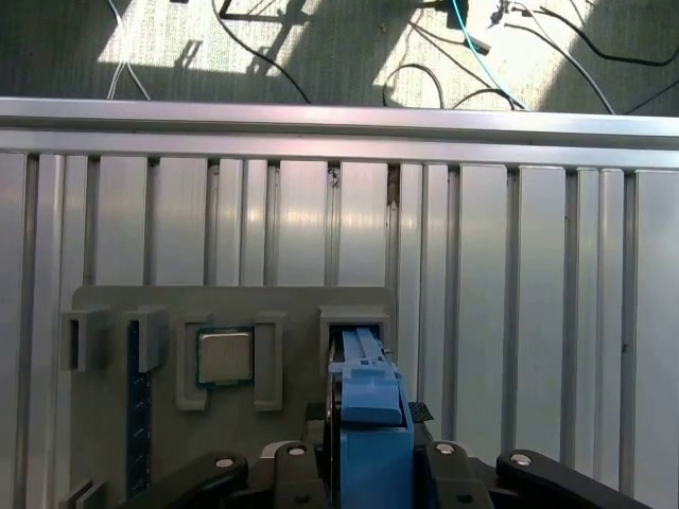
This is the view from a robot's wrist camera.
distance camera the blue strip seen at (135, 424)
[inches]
9.7 in, roughly.
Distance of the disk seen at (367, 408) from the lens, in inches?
Roughly 4.8 in.
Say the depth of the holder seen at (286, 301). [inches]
Maybe 10.5 in.
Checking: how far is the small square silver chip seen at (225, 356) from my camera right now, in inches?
The depth is 10.1 in.
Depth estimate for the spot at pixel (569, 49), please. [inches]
I'd say 45.0 in.
